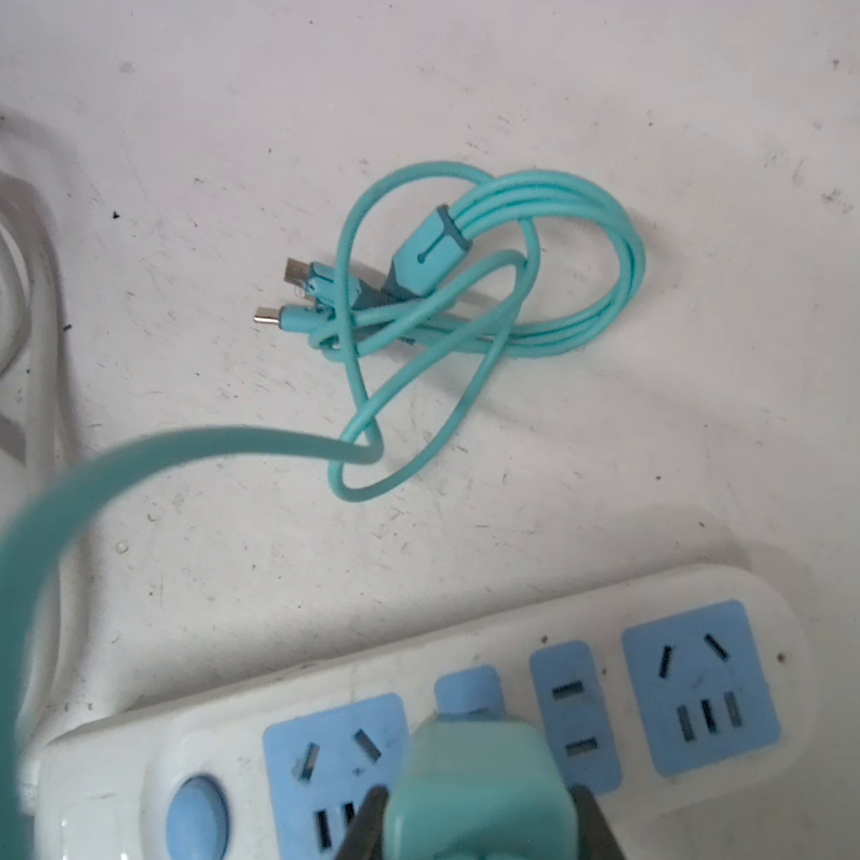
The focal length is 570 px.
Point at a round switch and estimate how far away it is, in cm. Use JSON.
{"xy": [197, 812], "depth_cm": 13.0}
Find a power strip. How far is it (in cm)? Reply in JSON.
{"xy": [659, 672], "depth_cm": 14.3}
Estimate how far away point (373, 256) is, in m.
0.191
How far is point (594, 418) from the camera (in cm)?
18.4
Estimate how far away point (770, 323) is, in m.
0.195
